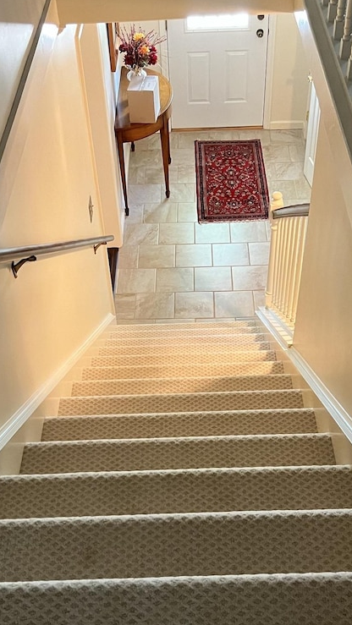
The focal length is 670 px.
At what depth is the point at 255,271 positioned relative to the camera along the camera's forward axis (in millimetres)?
5889

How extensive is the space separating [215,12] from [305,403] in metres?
1.81

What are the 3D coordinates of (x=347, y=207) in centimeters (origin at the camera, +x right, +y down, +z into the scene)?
(49, -30, 193)

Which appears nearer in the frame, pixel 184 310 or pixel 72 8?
pixel 72 8

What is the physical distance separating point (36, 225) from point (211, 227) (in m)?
3.76

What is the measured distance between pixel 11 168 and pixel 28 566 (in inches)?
47.1

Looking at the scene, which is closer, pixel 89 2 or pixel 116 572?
pixel 116 572

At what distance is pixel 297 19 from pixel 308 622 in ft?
8.04

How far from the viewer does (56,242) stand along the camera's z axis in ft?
9.89

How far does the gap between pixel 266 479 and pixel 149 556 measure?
0.45 m

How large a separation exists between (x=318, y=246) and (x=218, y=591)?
184cm

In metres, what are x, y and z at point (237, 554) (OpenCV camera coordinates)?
(0.15, 0.58, 1.57)

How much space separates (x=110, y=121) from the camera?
17.4 ft

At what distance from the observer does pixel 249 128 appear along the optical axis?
7.78 meters

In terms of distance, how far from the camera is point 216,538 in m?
1.60

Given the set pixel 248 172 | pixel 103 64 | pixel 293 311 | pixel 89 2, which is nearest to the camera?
pixel 89 2

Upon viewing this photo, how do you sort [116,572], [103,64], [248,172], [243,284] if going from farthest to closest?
1. [248,172]
2. [243,284]
3. [103,64]
4. [116,572]

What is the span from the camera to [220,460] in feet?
7.14

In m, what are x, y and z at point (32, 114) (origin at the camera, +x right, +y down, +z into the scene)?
(-0.54, -0.75, 2.60)

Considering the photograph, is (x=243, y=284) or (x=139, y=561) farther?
(x=243, y=284)

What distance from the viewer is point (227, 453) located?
2.20 metres

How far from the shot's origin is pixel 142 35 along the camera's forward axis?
245 inches

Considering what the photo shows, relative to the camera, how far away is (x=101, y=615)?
52.0 inches
